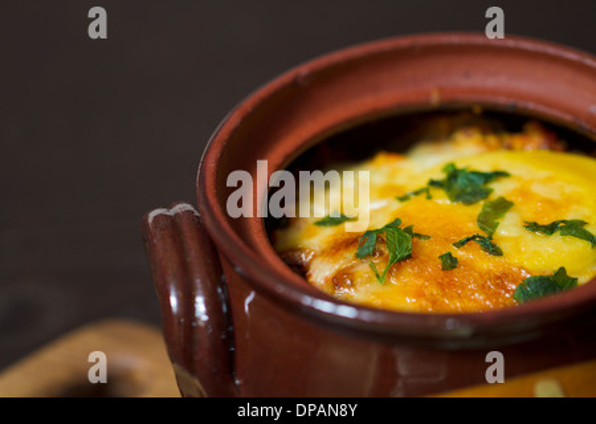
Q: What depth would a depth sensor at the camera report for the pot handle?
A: about 10 inches
